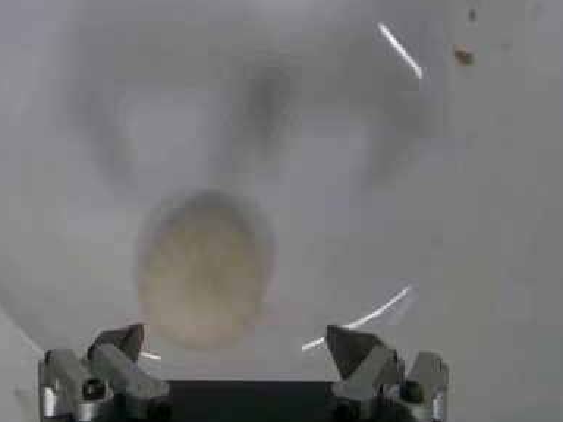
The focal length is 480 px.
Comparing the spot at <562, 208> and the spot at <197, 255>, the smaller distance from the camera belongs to the spot at <197, 255>.
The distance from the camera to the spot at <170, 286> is 297 millimeters.
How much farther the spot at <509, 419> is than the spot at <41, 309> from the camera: 118 millimeters.
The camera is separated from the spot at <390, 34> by 304 millimeters.
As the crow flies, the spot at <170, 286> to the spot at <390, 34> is 205 millimeters.
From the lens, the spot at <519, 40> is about 347 millimeters away.
